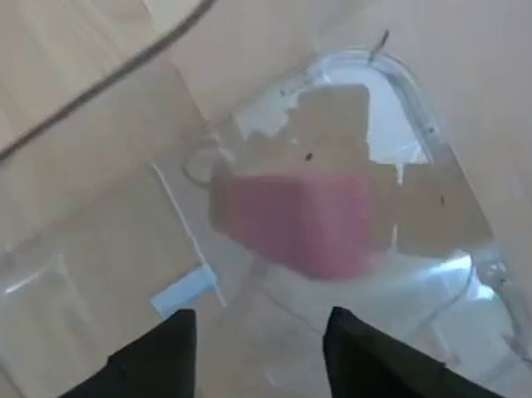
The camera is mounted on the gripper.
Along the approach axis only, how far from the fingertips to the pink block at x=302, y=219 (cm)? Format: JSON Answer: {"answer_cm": 7.4}
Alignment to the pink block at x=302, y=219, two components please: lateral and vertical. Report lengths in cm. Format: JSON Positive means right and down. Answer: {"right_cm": 2.1, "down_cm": -0.5}
